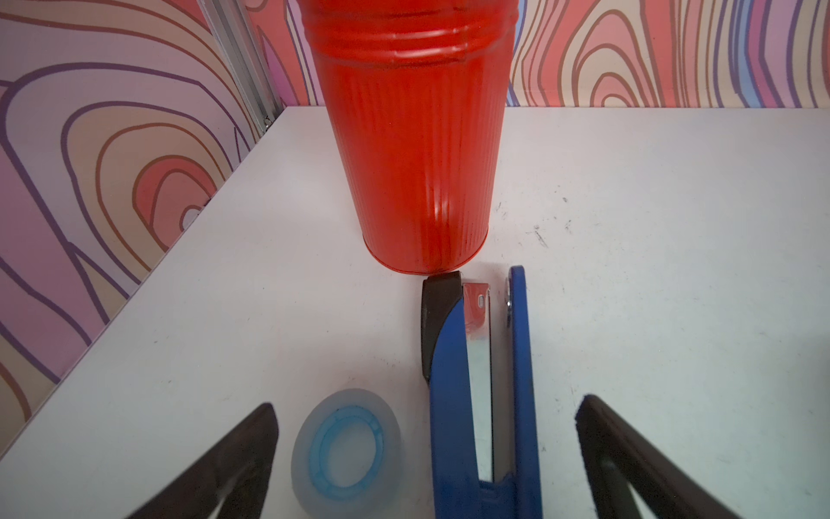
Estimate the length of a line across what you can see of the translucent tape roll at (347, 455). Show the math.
Actual span ≈ 5.3 cm
Edges: (292, 453), (401, 453)
Apparent span = 401 - 292 = 109 px
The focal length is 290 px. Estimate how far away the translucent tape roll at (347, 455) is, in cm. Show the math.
Distance = focal length * actual span / apparent span = 290 * 5.3 / 109 = 14.1 cm
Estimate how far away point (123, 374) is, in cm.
18.4
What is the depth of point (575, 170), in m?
0.280
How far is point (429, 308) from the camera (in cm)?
16.8
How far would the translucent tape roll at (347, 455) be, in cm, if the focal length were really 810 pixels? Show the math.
Distance = focal length * actual span / apparent span = 810 * 5.3 / 109 = 39.4 cm
